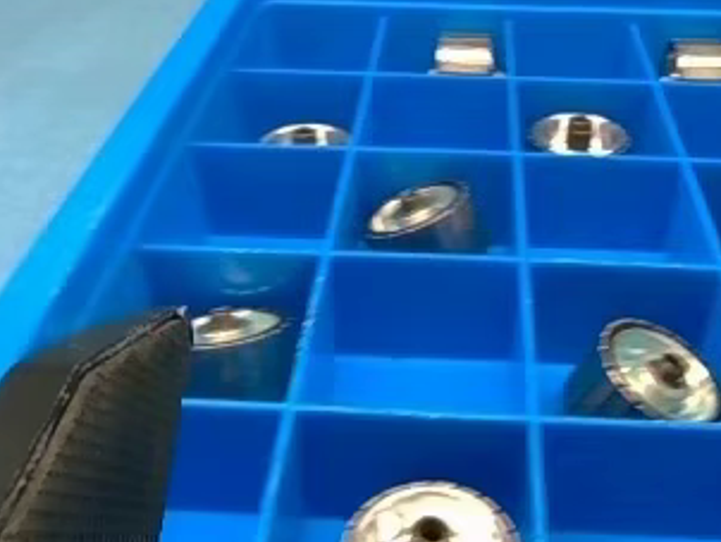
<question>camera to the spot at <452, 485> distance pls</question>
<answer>20.5 centimetres</answer>
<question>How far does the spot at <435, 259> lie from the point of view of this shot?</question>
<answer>25.2 centimetres</answer>
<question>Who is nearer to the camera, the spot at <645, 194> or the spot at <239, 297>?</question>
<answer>the spot at <239, 297></answer>
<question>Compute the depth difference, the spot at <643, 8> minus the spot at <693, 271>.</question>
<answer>14.1 centimetres</answer>
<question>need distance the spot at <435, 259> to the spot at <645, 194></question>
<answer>8.9 centimetres</answer>
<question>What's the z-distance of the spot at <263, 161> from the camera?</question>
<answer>30.5 centimetres</answer>
